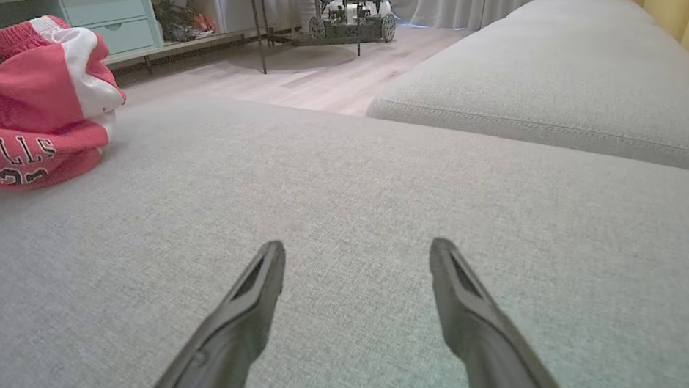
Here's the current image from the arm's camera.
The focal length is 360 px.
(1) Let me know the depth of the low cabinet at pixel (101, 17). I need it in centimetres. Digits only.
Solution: 187.0
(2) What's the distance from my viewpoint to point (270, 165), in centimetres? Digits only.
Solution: 28.9
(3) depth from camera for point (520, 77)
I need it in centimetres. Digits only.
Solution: 56.9
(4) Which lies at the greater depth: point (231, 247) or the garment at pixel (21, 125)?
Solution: garment at pixel (21, 125)
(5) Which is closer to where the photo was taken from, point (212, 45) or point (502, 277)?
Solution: point (502, 277)
